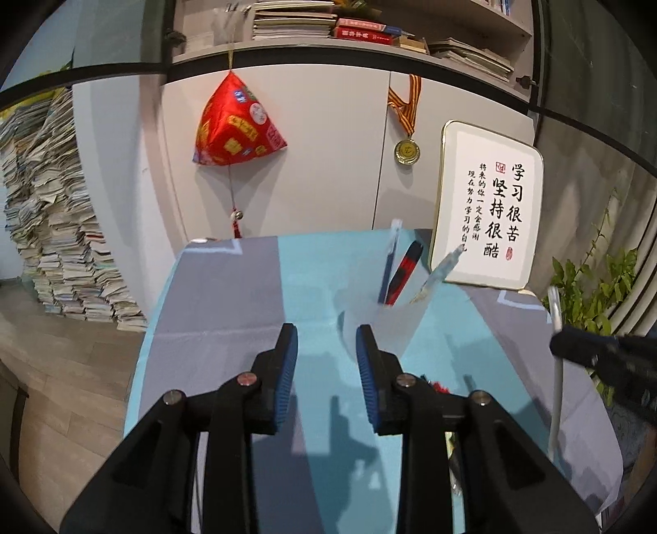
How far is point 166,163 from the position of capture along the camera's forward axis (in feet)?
1.554

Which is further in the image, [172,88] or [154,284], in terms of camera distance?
[154,284]

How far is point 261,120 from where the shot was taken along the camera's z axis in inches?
15.66

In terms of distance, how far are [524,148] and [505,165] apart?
5.8 cm

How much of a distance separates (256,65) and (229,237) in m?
0.443

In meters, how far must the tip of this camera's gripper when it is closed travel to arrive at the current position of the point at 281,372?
0.051

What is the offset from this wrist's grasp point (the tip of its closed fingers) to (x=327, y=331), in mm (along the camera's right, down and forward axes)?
(-3, 36, 143)

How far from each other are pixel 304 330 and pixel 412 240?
0.260 m

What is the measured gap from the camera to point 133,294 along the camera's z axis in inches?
24.61

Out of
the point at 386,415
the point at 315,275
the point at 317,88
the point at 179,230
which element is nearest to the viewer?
the point at 386,415

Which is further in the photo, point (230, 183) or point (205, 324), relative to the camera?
point (230, 183)

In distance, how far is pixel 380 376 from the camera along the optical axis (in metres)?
0.081

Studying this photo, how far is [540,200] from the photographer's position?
0.955 feet

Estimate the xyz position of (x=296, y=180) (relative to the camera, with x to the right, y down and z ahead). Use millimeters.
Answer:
(-79, -206, 570)

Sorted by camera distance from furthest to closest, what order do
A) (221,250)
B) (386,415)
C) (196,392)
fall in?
1. (221,250)
2. (196,392)
3. (386,415)

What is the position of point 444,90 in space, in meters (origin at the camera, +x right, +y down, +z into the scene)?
(0.280, -0.433, 0.455)

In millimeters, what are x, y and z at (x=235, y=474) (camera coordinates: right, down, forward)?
(-22, 47, 40)

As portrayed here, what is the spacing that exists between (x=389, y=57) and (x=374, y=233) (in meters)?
0.423

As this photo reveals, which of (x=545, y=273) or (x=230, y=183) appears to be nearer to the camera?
(x=230, y=183)

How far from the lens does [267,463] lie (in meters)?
0.157

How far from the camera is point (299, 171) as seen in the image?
21.87 inches

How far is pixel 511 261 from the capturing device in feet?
1.056

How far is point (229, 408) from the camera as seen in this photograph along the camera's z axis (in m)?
0.062

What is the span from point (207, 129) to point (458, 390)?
0.505 metres

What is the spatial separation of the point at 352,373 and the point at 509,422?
0.195 metres

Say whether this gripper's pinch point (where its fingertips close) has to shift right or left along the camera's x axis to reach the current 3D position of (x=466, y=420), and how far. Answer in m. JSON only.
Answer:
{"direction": "right", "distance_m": 0.044}

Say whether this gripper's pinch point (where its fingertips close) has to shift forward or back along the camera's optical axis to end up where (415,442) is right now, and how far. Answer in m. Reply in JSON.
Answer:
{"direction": "back", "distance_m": 0.080}
